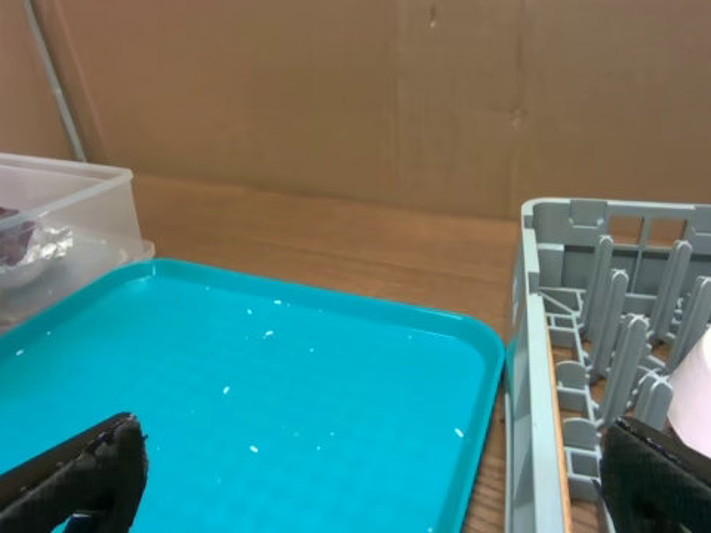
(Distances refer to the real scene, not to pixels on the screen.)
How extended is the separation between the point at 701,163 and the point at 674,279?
0.20m

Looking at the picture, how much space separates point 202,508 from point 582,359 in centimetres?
28.3

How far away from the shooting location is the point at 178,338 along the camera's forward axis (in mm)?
424

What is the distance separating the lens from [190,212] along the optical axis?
2.291 feet

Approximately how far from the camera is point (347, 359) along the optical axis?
38.7 centimetres

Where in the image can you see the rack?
[673, 222]

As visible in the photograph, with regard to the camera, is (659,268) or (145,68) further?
(145,68)

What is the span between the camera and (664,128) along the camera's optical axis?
1.602ft

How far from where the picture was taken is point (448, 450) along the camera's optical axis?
0.30m

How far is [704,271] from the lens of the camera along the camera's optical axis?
37.8 centimetres

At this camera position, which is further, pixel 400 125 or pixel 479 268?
pixel 400 125

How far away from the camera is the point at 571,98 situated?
20.31 inches

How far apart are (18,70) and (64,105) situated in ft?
0.29

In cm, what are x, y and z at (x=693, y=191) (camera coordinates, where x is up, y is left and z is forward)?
(8.1, -36.6, 50.2)

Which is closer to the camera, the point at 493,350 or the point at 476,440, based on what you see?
the point at 476,440

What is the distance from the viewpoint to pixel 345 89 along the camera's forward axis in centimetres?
63.4

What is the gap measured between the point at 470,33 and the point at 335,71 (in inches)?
7.19

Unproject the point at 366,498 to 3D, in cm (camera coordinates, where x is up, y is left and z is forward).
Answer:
(-13.3, -0.7, 27.6)
